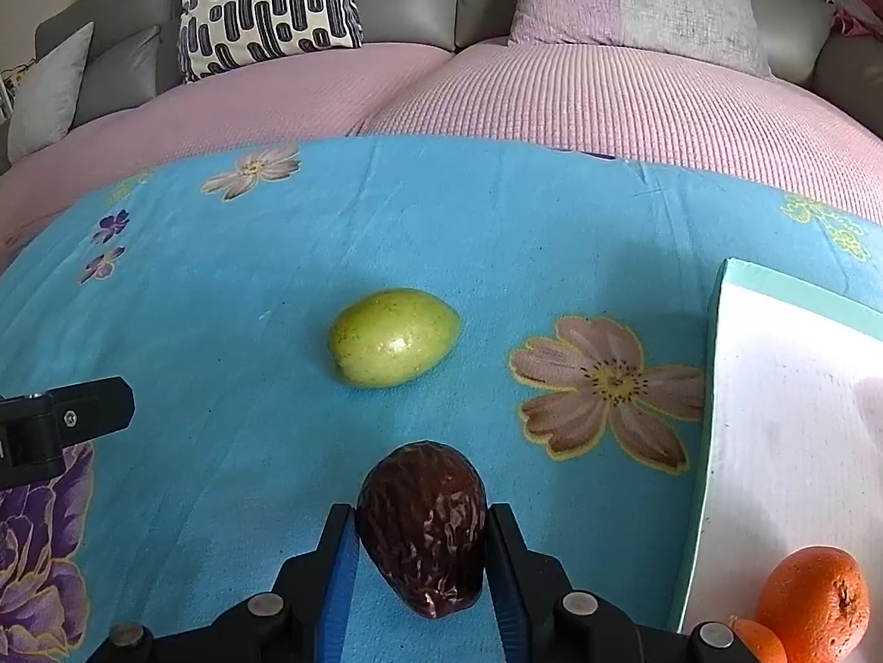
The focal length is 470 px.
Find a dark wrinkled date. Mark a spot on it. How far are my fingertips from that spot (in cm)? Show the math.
Where the fingertips would meet: pixel (419, 526), depth ≈ 12.9 cm
Dark wrinkled date: pixel (422, 560), depth ≈ 10.3 cm
Ahead = object depth − fingertip depth = 10.3 − 12.9 = -2.6 cm
Right of the fingertips ≈ 0.1 cm
Down from the fingertips ≈ 0.1 cm
Distance = √(ahead² + right² + down²) = √((-2.6)² + 0.1² + 0.1²) = 2.6 cm
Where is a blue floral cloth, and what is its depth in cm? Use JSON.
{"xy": [237, 348], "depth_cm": 20.8}
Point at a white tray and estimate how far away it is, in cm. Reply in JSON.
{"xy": [797, 454], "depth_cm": 13.1}
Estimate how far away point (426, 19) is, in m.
0.665
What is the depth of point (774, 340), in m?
0.162
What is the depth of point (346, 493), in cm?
15.6
